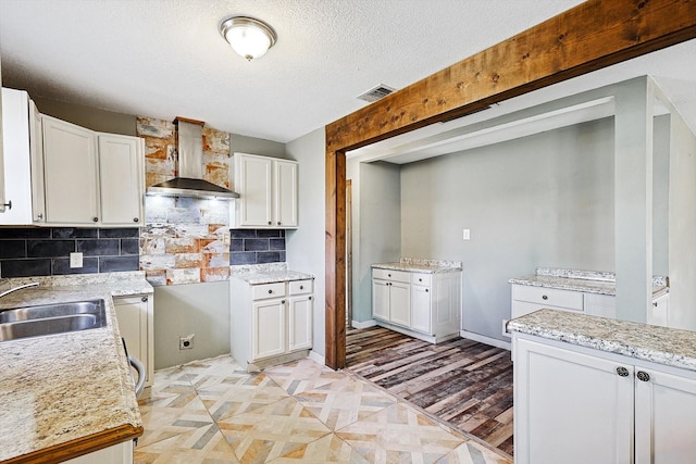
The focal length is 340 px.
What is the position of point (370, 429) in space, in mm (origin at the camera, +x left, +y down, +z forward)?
(-150, 1329, 2287)

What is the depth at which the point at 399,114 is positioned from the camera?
2.52m

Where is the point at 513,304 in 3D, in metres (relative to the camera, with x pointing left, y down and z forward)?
(-1.61, 0.71, 3.31)

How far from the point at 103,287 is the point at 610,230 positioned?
14.4 ft

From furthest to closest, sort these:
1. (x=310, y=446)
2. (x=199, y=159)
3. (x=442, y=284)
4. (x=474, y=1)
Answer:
(x=442, y=284)
(x=199, y=159)
(x=310, y=446)
(x=474, y=1)

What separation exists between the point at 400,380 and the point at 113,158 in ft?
10.2

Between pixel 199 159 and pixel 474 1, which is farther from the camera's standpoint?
pixel 199 159

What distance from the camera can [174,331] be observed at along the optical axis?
328cm

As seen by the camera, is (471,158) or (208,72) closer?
(208,72)

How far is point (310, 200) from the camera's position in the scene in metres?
3.62

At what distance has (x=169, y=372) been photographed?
315 centimetres

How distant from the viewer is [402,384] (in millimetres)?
2980

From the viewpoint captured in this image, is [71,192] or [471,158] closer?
[71,192]

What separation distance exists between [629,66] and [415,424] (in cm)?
269

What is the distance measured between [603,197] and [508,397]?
6.66ft

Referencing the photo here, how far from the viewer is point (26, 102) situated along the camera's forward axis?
6.77 ft

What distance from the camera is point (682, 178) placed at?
10.3ft

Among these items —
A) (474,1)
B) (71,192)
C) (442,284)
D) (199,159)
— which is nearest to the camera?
(474,1)

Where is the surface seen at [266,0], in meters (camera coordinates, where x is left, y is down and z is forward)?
(0.37, -1.06, 1.56)

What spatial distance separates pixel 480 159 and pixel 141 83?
138 inches

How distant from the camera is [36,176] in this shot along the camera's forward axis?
2215 mm

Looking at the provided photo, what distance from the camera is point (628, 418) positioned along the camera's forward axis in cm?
130

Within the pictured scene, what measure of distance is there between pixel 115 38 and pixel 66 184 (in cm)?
125
